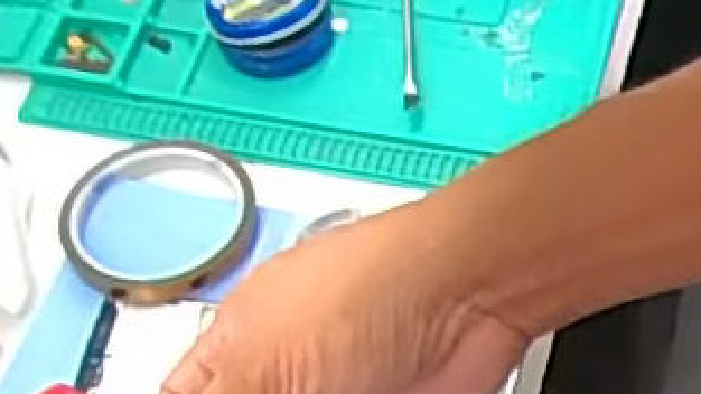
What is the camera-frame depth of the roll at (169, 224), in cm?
59.6
